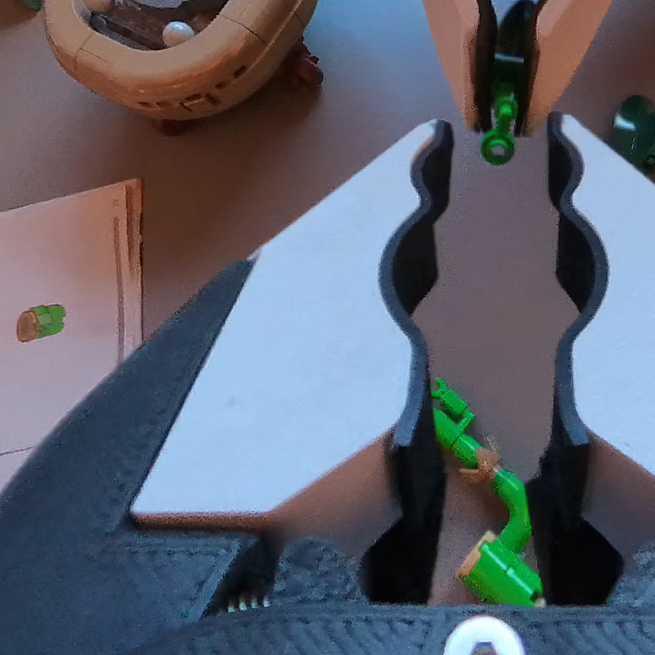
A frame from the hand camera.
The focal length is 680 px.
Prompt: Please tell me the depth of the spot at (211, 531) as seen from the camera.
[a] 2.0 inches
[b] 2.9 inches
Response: b

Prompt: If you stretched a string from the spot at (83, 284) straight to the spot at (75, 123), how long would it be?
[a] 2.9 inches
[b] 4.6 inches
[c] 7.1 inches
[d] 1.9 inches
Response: a

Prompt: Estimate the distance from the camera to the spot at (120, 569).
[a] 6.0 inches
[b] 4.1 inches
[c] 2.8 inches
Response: c

